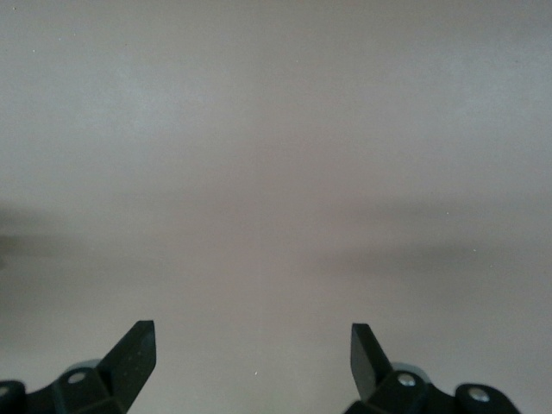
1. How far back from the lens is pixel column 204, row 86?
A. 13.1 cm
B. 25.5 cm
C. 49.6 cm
C
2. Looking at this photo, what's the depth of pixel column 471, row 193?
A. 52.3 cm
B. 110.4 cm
A
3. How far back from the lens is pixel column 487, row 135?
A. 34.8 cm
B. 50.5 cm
B
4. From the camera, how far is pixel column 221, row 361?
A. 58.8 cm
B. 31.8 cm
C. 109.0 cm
A
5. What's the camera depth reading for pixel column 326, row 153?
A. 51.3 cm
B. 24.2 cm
A
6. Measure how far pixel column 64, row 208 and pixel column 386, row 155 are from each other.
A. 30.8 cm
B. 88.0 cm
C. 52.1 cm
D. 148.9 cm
C
